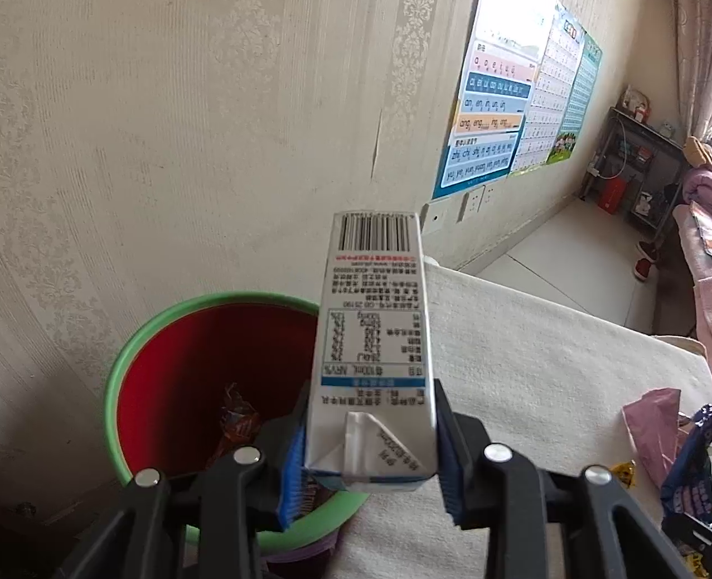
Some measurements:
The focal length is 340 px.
> Quick sanity check: the small white drink carton at <371, 355> more than 0.06 m out from the camera?
Yes.
> Quick sanity check: the red bin at <193, 377> more than 0.8 m out from the camera?
No.
> Quick sanity check: point <603, 313> more than 3 m out from the camera?
No.
> Quick sanity check: point <239, 128> more than 0.6 m out from the camera?
No.
> Quick sanity check: point <385, 475> more than 0.06 m out from the camera?
Yes.
> Quick sanity check: the desk at <533, 355> more than 0.2 m out from the camera?
Yes.
